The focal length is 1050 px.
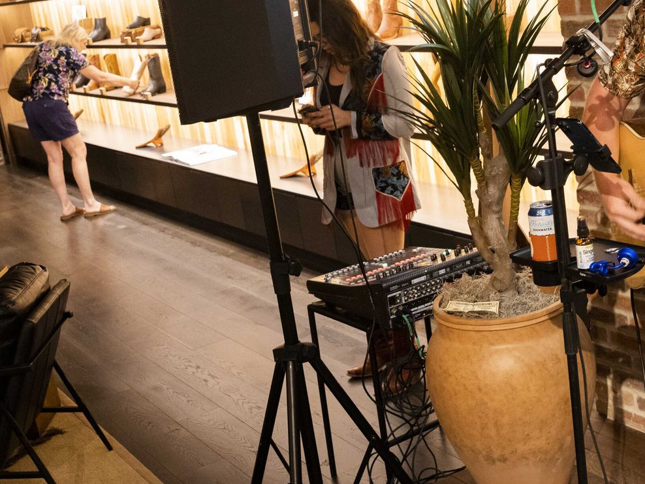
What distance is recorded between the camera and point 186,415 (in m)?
4.31

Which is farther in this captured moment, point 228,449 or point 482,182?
point 228,449

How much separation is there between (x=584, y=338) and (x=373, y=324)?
608mm

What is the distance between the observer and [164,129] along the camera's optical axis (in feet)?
26.4

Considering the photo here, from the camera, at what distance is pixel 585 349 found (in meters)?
2.93

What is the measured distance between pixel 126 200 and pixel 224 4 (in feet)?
19.3

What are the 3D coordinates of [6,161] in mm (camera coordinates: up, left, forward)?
(868, 3414, 11523)

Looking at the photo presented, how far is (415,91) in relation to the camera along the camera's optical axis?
133 inches

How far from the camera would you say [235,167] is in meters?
6.96

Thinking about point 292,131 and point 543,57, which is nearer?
point 543,57

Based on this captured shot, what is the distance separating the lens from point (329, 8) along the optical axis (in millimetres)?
3882

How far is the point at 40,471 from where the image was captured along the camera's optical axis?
3668 millimetres

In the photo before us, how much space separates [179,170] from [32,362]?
3.88 m

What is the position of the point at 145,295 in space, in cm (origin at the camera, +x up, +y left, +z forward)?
(-30, 99, 596)

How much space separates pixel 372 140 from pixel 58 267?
344cm

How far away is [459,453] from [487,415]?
21 centimetres

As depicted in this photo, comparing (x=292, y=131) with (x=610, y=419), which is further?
(x=292, y=131)

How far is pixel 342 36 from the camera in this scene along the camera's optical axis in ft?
12.7

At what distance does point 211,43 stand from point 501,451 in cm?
132

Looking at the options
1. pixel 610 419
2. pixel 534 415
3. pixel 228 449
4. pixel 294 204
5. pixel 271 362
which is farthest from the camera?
pixel 294 204

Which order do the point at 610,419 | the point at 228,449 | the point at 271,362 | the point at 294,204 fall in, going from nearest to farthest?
the point at 610,419
the point at 228,449
the point at 271,362
the point at 294,204

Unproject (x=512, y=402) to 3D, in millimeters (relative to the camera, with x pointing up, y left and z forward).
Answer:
(-421, -497, 2720)

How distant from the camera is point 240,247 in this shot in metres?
6.66
